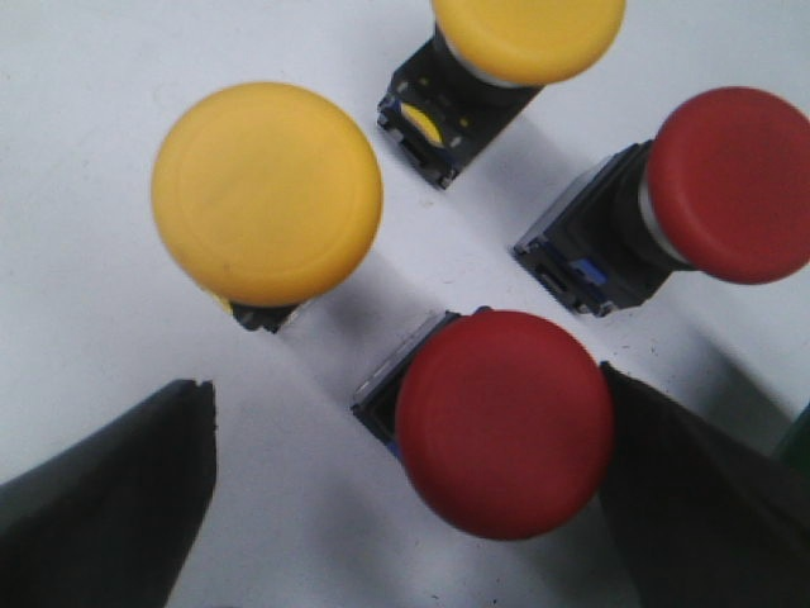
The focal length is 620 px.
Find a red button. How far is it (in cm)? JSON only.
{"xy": [505, 424], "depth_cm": 10.4}
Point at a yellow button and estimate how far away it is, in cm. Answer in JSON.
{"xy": [267, 193], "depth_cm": 10.2}
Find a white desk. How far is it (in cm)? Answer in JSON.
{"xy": [76, 152], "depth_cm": 17.1}
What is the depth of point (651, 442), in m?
0.096
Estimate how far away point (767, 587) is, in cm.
6.9
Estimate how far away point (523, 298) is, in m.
0.187
